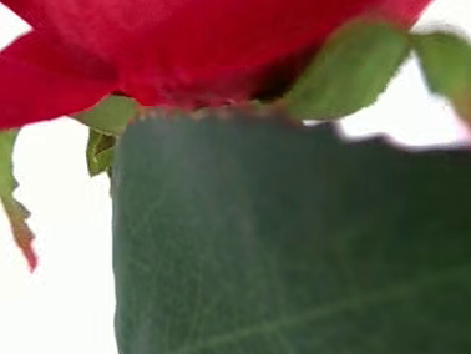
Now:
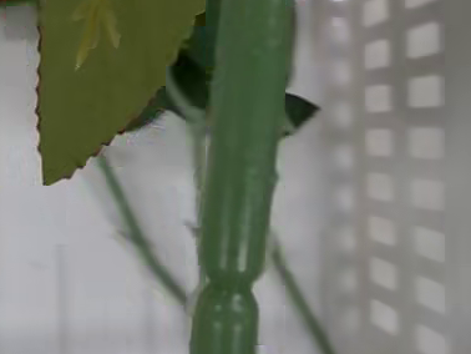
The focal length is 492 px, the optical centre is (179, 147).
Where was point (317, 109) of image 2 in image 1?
out of view
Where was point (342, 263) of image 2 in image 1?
out of view
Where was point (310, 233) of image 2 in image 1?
out of view
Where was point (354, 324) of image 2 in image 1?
out of view
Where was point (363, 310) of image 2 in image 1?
out of view
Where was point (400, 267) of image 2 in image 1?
out of view
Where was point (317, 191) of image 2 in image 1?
out of view
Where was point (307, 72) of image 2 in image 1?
out of view
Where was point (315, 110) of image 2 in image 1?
out of view
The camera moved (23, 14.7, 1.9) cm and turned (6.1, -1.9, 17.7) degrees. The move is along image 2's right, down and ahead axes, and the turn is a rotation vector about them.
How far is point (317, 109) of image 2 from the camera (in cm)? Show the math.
Match in image 1: out of view, so can't triangulate
Depth ≈ 29.8 cm
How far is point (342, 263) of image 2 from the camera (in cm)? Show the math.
Match in image 1: out of view, so can't triangulate
Depth ≈ 30.5 cm
